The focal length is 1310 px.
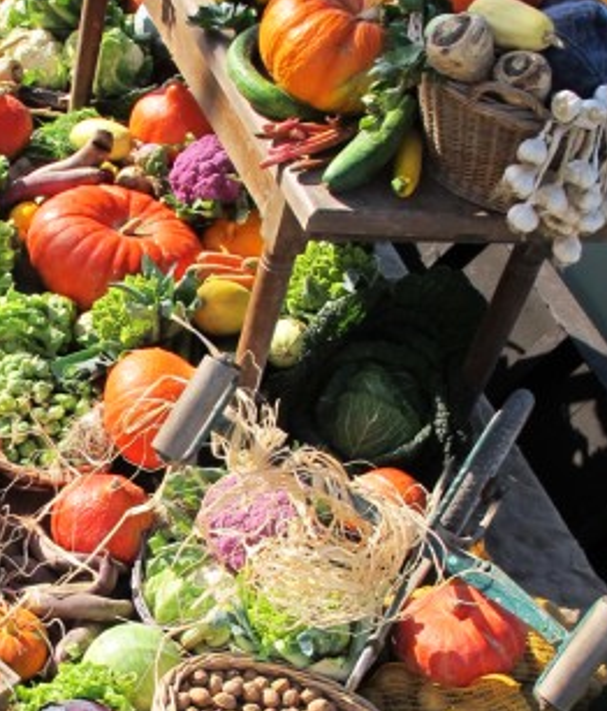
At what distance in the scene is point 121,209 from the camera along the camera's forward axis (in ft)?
16.9

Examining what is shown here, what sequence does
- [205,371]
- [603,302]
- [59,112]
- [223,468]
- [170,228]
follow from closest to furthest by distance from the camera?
[205,371] < [223,468] < [170,228] < [59,112] < [603,302]

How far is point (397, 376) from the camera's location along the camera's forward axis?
14.7 feet

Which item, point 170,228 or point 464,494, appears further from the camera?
point 170,228

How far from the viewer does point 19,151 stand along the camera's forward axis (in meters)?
5.64

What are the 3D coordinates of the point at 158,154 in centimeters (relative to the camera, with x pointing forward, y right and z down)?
(542, -59, -82)

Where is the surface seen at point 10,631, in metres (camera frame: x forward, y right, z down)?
(3.69, -0.85, 0.80)

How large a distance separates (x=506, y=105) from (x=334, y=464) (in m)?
1.04

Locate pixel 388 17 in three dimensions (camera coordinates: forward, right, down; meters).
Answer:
(3.90, 0.23, -0.96)

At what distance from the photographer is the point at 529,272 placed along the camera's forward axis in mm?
4503

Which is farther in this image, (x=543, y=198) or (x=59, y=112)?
(x=59, y=112)

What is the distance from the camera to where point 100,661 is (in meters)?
3.54

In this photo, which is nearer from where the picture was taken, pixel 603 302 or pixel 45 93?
pixel 45 93

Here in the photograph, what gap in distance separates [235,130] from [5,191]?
147 cm

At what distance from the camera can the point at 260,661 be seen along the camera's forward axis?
11.2 ft

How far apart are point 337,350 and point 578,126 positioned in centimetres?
135

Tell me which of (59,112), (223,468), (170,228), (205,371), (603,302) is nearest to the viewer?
(205,371)

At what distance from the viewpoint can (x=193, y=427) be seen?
3.47 m

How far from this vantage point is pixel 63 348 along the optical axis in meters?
4.81

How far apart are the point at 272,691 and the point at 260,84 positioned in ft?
6.05

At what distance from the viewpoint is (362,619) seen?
3.43 metres

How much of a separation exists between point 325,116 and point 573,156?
82 cm

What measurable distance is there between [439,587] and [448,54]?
4.61ft
